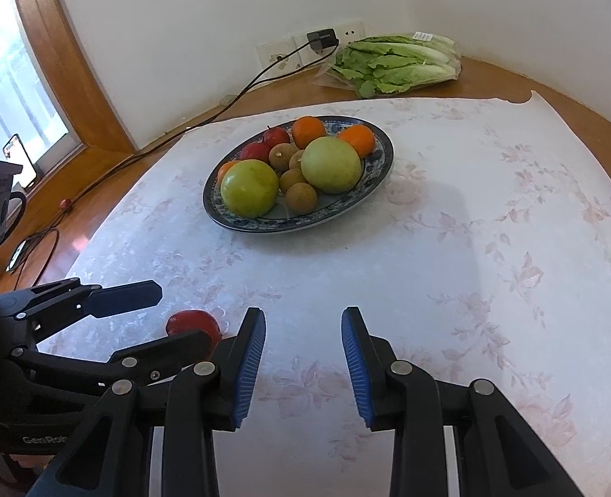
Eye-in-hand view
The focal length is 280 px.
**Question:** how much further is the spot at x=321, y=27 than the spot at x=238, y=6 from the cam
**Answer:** 89 millimetres, approximately.

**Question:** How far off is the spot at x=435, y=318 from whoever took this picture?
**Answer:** Roughly 140 millimetres.

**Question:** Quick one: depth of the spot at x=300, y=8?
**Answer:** Somewhere near 453 millimetres.

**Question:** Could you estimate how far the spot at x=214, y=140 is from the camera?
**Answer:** It's about 384 millimetres away.

